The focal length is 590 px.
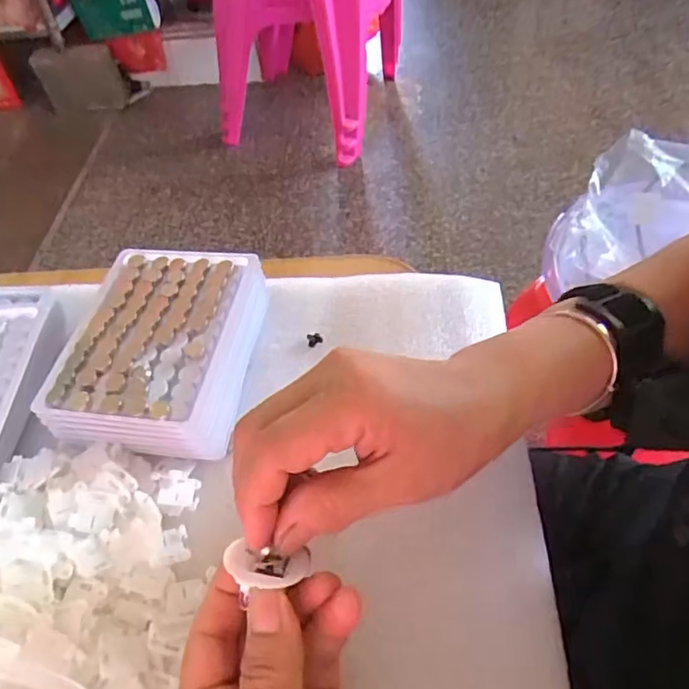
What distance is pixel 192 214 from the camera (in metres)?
1.540

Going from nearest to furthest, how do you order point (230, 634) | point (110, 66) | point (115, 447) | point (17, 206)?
point (230, 634)
point (115, 447)
point (17, 206)
point (110, 66)

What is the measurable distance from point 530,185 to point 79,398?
1.538m

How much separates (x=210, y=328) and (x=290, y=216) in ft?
4.198

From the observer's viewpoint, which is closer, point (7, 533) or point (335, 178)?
point (7, 533)

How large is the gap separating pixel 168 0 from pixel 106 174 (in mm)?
716

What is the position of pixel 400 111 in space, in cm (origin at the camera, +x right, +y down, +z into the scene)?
(18.0, -74.9, 186.6)

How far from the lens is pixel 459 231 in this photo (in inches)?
59.14

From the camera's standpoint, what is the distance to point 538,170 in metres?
1.669

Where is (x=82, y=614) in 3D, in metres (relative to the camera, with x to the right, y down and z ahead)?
(-0.119, 0.122, 0.267)

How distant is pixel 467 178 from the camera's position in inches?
65.42

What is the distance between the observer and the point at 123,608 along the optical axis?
278 millimetres

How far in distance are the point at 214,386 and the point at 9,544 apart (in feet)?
0.403

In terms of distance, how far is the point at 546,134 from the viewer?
1785 mm

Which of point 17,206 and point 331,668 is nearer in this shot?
point 331,668

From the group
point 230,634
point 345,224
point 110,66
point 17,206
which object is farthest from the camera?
point 110,66

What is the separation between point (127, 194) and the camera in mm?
1594

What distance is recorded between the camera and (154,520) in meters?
0.294

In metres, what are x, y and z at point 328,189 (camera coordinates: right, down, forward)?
(-0.047, -0.451, 1.687)

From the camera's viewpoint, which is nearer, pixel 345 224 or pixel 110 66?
pixel 345 224

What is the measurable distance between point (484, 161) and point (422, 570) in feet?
5.302

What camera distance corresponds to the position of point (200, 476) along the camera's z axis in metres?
0.324

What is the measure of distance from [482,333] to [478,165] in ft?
4.767
